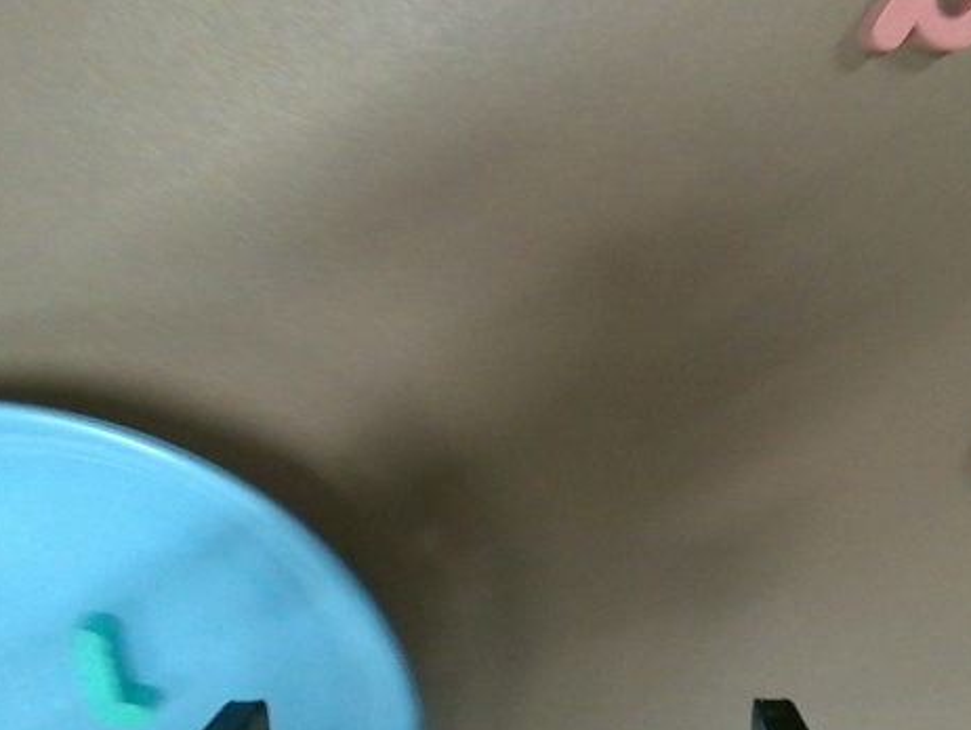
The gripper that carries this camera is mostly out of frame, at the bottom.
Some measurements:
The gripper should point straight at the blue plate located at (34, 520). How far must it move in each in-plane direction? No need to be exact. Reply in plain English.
Lining the jaws up with the blue plate located at (34, 520) requires a translation of 122 millimeters left and 31 millimeters up.
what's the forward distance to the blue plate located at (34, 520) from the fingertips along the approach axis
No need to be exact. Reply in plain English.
The forward distance from the fingertips along the gripper's pointing direction to the blue plate located at (34, 520) is 39 millimeters.
